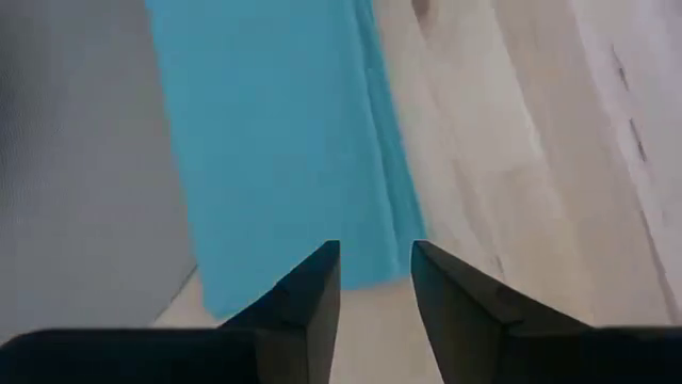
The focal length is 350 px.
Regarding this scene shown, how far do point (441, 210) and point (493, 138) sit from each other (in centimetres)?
5.1

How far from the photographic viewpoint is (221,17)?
0.631 ft

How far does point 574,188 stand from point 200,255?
0.211 meters

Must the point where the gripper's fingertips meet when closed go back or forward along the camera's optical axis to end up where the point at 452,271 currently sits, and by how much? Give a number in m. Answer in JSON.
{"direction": "back", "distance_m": 0.029}

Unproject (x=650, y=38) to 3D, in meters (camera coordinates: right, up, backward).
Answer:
(0.179, 0.089, -0.197)

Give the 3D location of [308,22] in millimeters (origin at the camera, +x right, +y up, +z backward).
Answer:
(-18, 96, -193)

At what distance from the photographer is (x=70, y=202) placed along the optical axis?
7.33 inches

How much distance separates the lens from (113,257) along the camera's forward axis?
18.5cm

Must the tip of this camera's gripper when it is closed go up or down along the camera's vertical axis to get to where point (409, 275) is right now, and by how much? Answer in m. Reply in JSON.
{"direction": "down", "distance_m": 0.026}

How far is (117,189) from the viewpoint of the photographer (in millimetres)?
187

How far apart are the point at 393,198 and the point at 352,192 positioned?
0.91 inches

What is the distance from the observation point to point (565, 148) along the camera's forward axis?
0.633 ft

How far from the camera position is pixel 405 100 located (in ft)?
0.632

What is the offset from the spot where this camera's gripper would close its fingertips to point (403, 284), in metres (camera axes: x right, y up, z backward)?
(0.023, -0.031, -0.078)

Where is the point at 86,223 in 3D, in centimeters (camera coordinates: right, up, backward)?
(-13.8, -1.6, -18.6)

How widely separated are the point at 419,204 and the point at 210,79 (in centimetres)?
13.5

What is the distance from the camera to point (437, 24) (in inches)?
7.68

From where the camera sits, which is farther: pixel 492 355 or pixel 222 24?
pixel 222 24

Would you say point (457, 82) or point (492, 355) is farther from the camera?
point (457, 82)

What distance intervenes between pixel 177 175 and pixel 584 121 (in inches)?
9.07

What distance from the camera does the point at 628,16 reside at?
7.78 inches

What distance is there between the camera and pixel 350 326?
0.610ft

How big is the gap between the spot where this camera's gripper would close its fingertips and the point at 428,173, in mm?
95

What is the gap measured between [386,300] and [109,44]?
20.9 centimetres

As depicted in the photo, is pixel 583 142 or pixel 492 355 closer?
pixel 492 355
